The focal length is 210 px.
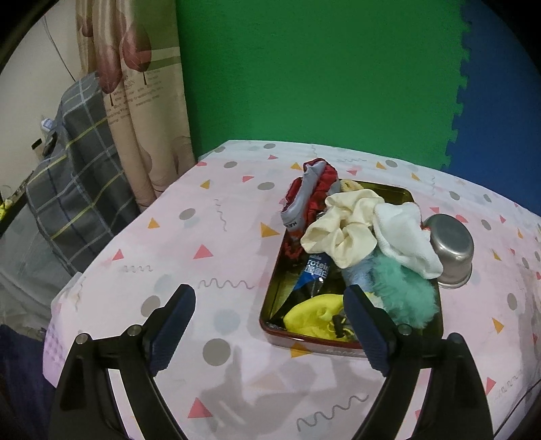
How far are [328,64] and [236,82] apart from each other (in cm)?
25.5

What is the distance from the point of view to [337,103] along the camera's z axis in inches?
16.33

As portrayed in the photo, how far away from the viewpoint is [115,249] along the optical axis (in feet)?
0.997

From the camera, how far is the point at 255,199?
14.13 inches

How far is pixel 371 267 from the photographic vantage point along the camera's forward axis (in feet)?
0.595

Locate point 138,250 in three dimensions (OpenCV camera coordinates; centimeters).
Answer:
(-21.7, 3.4, 29.9)

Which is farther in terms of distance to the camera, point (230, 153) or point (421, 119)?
point (230, 153)

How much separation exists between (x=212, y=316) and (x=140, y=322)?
0.327 ft

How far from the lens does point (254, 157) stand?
0.479 metres

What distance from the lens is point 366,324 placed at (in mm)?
81

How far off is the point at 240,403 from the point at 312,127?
1.845 ft

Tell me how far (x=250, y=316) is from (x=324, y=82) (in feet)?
1.640

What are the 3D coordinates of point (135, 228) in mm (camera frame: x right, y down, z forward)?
(-255, -3, 338)

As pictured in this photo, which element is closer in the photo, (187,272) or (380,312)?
(380,312)

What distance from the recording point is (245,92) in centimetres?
48.2

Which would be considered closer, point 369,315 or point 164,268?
point 369,315

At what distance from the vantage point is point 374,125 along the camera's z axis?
40.9cm

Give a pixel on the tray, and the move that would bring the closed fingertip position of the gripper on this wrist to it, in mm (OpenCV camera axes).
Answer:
(305,339), offset (30, 55, 22)
